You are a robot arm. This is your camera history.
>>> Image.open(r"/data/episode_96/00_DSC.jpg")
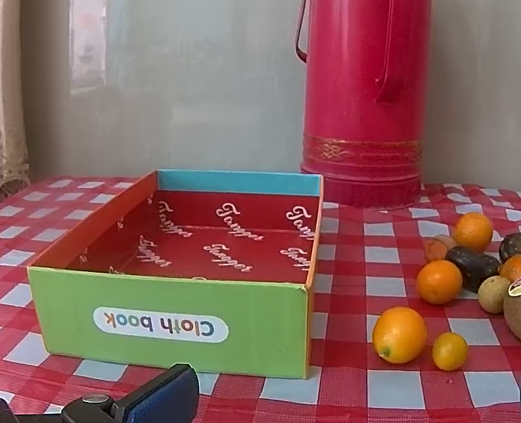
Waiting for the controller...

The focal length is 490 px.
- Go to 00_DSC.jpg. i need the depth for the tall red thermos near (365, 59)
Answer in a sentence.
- The picture puts the tall red thermos near (365, 59) at a depth of 49.8 cm.
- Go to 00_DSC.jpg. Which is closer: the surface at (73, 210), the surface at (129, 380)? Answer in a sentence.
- Of the surface at (73, 210) and the surface at (129, 380), the one in front from the camera's view is the surface at (129, 380).
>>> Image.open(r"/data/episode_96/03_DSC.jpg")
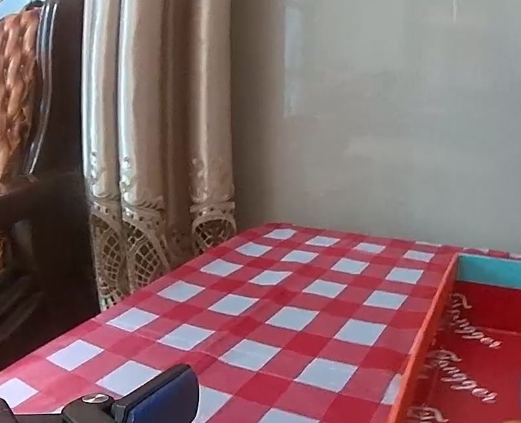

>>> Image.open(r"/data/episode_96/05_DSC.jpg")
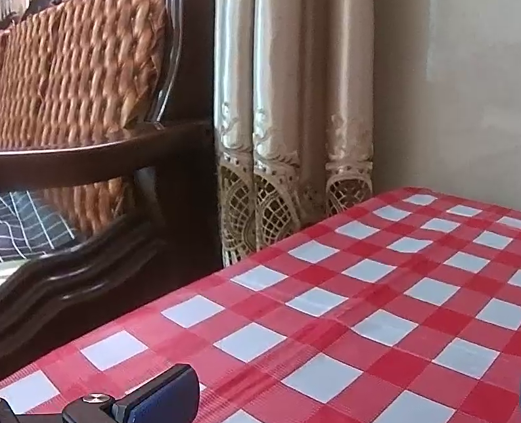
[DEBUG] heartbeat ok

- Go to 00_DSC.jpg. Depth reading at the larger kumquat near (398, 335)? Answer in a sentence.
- The picture puts the larger kumquat near (398, 335) at a depth of 25.9 cm.
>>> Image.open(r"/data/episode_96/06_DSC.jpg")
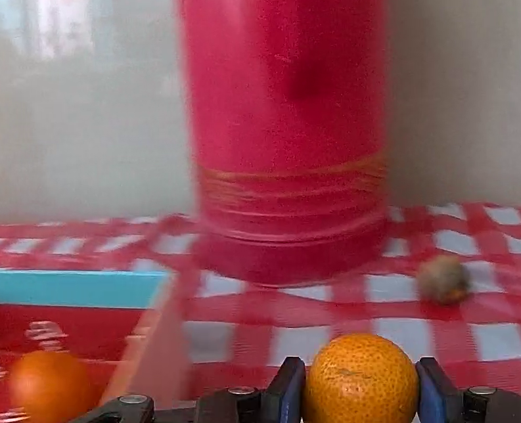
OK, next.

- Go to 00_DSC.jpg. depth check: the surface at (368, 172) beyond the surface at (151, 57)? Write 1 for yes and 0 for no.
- 0
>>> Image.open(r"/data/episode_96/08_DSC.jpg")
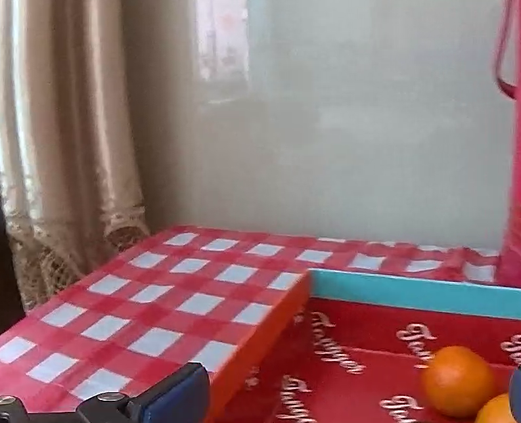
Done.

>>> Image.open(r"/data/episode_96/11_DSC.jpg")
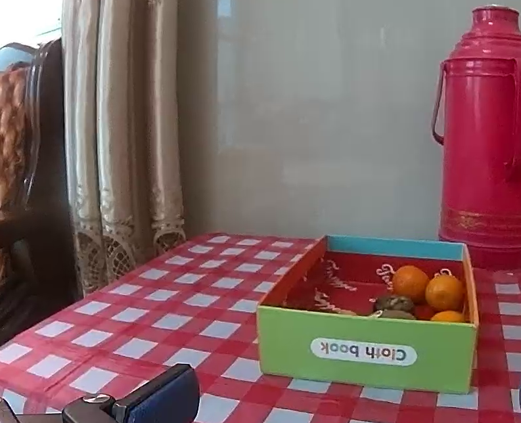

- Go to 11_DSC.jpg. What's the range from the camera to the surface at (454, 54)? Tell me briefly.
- The depth of the surface at (454, 54) is 60.4 cm.
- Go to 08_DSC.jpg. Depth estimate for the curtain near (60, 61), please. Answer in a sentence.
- The distance between the lens and the curtain near (60, 61) is 57.4 cm.
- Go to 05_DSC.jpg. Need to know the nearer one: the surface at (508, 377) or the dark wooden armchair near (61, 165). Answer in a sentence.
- Between the surface at (508, 377) and the dark wooden armchair near (61, 165), the one that comes first in depth is the surface at (508, 377).
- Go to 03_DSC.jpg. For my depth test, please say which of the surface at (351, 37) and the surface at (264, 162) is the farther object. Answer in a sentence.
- Depth comparison of the surface at (351, 37) and the surface at (264, 162): the farther is the surface at (264, 162).
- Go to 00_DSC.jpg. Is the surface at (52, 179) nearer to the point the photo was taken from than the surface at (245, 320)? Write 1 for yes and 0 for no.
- 0
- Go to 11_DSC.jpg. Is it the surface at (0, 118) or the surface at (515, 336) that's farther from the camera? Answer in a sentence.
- Ranking the surface at (0, 118) and the surface at (515, 336) by depth, the farther comes out as the surface at (0, 118).
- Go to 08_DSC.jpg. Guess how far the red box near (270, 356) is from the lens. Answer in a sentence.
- The distance between the lens and the red box near (270, 356) is 27.0 cm.
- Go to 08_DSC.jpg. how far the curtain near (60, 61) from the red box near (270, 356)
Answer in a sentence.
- In the real scene, the curtain near (60, 61) and the red box near (270, 356) are separated by 48.9 cm, point to point.
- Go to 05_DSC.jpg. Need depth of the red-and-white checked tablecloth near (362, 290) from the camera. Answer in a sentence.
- The z-distance from the camera to the red-and-white checked tablecloth near (362, 290) is 34.1 cm.
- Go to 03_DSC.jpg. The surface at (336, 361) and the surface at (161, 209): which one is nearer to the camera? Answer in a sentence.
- Of the surface at (161, 209) and the surface at (336, 361), the one nearer the lens is the surface at (336, 361).
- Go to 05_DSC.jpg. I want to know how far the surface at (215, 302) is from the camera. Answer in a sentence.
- Measured from the camera, the surface at (215, 302) is 33.9 cm away.
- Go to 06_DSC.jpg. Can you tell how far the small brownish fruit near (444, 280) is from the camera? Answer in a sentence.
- The range from the camera to the small brownish fruit near (444, 280) is 27.4 cm.
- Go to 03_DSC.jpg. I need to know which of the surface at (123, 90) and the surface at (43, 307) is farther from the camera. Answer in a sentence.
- In terms of distance to the camera, between the surface at (123, 90) and the surface at (43, 307) the larger belongs to the surface at (43, 307).
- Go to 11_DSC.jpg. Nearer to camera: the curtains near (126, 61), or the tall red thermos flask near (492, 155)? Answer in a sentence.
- Measured from the camera, the closer of the curtains near (126, 61) and the tall red thermos flask near (492, 155) is the tall red thermos flask.
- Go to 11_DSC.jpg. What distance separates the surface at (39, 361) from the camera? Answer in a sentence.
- The range from the camera to the surface at (39, 361) is 40.3 cm.
